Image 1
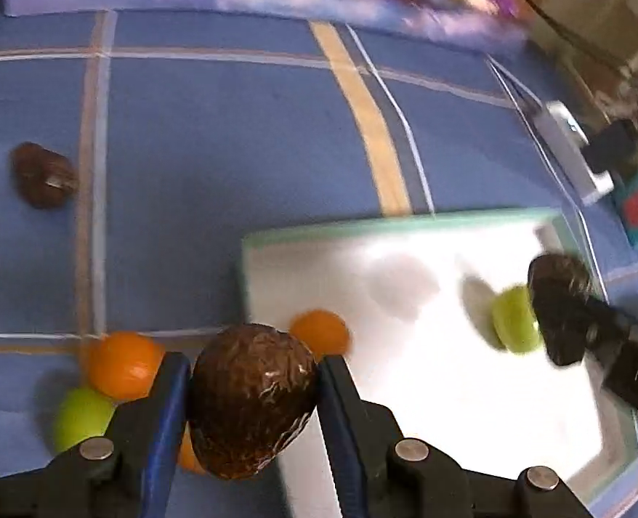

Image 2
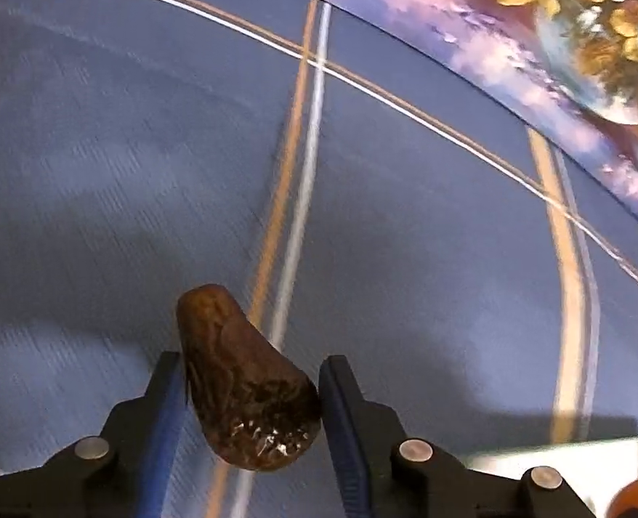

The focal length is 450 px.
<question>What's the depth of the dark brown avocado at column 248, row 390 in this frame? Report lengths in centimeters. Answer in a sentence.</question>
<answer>In this image, the depth of the dark brown avocado at column 248, row 390 is roughly 10 centimeters.</answer>
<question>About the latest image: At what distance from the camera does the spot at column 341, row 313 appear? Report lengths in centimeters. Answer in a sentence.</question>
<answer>The depth of the spot at column 341, row 313 is 18 centimeters.</answer>
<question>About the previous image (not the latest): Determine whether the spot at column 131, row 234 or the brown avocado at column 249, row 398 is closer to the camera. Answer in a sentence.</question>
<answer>Between the spot at column 131, row 234 and the brown avocado at column 249, row 398, the one closer to the camera is the brown avocado at column 249, row 398.</answer>
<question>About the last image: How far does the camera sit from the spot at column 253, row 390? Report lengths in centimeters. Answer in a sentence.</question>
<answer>The estimated depth of the spot at column 253, row 390 from the camera is 10 centimeters.</answer>
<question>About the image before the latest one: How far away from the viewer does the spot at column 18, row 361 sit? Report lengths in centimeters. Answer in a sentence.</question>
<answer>In camera coordinates, the spot at column 18, row 361 has a depth of 19 centimeters.</answer>
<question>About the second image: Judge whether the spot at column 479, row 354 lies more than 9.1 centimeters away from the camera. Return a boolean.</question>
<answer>True</answer>
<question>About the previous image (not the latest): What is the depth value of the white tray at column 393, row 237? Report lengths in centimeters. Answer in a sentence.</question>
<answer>The estimated depth of the white tray at column 393, row 237 from the camera is 29 centimeters.</answer>
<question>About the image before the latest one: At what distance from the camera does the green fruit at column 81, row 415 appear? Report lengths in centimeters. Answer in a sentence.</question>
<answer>The estimated depth of the green fruit at column 81, row 415 from the camera is 17 centimeters.</answer>
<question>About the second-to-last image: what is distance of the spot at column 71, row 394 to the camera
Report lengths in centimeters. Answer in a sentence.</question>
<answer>The distance from the camera to the spot at column 71, row 394 comes out to 17 centimeters.</answer>
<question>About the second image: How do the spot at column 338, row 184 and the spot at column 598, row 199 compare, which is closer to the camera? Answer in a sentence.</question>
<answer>Between the spot at column 338, row 184 and the spot at column 598, row 199, the one that comes first in depth is the spot at column 338, row 184.</answer>
